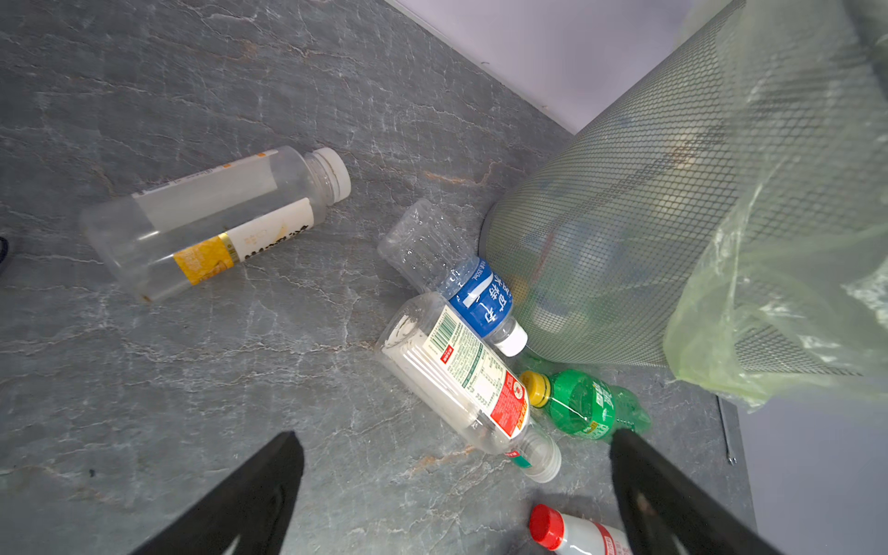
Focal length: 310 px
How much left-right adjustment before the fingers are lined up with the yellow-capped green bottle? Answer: Just about 14.3cm right.
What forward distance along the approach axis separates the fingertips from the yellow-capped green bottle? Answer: 16.0cm.
